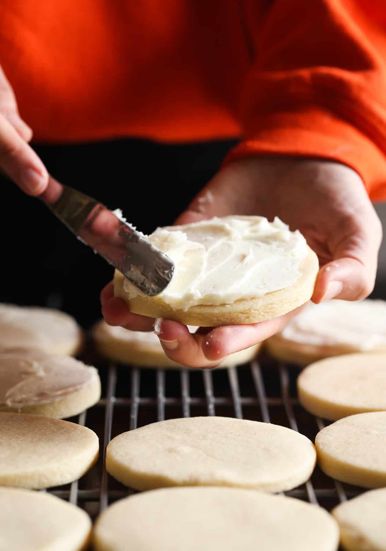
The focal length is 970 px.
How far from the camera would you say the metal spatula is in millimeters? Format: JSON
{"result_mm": 346}
